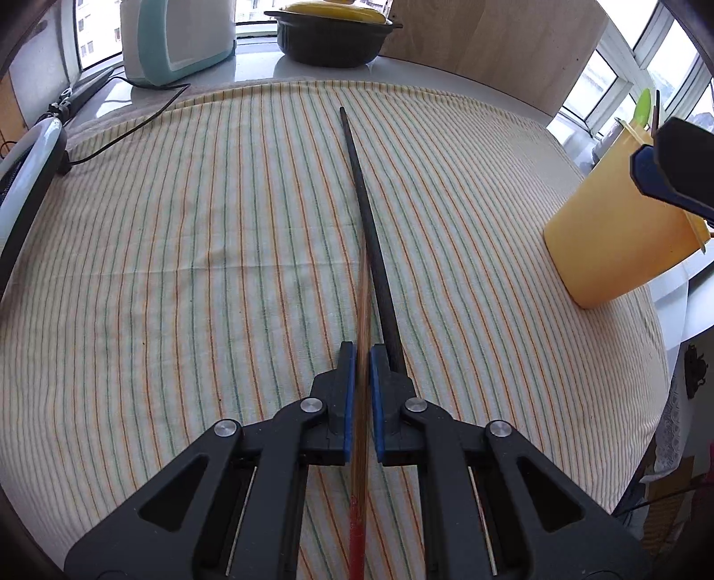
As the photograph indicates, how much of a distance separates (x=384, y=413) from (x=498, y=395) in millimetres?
95

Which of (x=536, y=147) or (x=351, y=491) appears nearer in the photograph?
(x=351, y=491)

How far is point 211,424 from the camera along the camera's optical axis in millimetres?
96

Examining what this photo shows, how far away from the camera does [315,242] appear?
0.150 m

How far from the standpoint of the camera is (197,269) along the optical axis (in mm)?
126

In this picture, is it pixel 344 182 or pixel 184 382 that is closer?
pixel 184 382

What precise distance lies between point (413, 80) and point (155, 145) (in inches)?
13.56

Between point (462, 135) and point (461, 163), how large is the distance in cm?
6.1

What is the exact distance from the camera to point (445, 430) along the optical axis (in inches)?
2.58

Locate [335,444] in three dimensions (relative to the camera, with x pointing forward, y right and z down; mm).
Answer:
(66, -6, 45)

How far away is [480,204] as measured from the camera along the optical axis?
0.201 metres

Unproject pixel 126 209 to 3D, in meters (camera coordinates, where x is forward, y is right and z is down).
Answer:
(0.128, -0.153, -0.048)

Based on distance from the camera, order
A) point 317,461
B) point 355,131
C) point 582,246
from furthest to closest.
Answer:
point 355,131 > point 582,246 > point 317,461

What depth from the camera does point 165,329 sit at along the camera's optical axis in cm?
10.8

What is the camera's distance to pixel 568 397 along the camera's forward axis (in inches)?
5.55

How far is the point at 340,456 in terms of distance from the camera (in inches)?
2.53

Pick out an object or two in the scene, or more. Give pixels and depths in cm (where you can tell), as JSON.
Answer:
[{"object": "striped cloth", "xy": [179, 250], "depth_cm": 12.7}, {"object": "long black chopstick", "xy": [366, 210], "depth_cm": 16.3}, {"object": "brown wooden chopstick", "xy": [364, 308], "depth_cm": 13.7}, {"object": "yellow tub", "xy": [616, 250]}]

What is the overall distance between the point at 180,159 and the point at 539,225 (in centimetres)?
30.7
